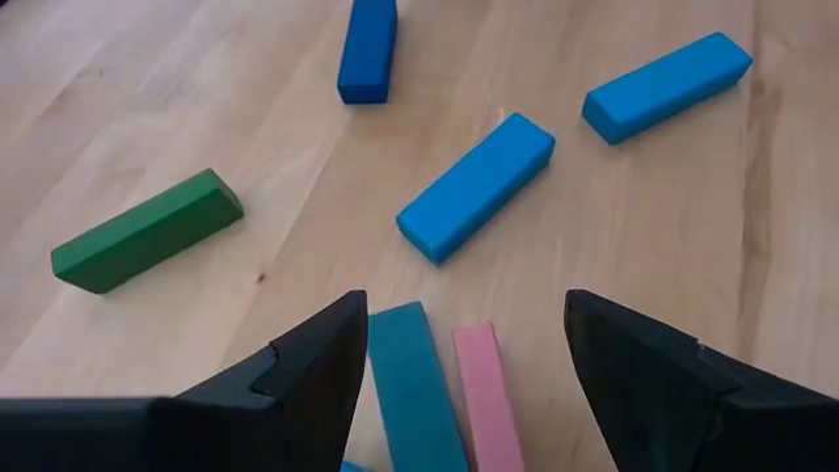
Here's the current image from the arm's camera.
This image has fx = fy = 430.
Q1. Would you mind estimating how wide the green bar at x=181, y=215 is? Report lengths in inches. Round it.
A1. 1 inch.

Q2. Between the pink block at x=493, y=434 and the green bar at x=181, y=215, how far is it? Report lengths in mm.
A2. 155 millimeters.

